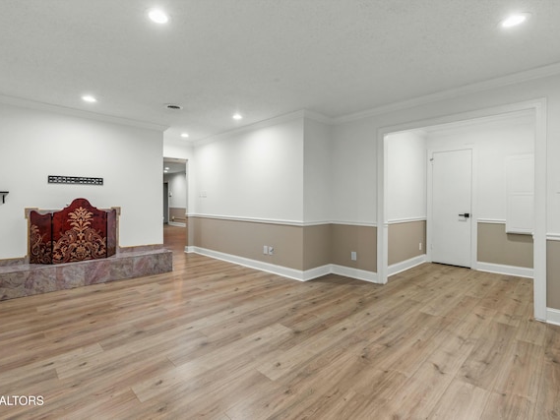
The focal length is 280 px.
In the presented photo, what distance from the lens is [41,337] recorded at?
2.47 m

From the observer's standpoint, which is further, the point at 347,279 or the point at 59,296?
the point at 347,279

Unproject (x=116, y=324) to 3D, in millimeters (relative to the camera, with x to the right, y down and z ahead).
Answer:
(-1637, 1143, 2772)

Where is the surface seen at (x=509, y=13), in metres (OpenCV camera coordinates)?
(1.66, -1.43, 2.12)

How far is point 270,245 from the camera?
4.85 m

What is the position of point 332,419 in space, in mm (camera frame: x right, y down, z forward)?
(295, 1196, 1626)

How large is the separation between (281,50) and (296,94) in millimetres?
1118

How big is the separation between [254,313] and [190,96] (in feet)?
9.46

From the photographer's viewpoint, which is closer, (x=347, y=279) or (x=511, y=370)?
(x=511, y=370)

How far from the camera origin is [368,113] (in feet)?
14.2

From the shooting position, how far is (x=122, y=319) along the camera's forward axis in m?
2.89

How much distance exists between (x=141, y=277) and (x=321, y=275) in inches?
114

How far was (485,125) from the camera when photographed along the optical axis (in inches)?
199

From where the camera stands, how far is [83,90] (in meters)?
3.49

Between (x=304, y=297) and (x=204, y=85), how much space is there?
115 inches

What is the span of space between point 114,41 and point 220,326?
278 cm

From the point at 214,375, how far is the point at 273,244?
2884 mm

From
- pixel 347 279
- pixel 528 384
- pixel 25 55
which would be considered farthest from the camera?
pixel 347 279

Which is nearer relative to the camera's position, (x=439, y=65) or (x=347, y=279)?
(x=439, y=65)

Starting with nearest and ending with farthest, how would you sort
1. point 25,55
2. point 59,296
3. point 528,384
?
point 528,384 < point 25,55 < point 59,296

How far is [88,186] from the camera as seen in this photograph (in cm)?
445

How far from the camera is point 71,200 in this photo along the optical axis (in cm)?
430

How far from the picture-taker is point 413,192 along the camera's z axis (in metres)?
5.45
